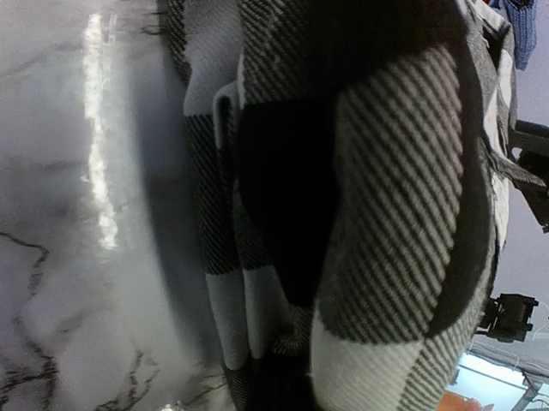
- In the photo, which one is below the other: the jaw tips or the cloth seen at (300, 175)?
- the jaw tips
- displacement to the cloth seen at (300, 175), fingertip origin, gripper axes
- right: 0.002 m, up: 0.073 m, back: 0.018 m
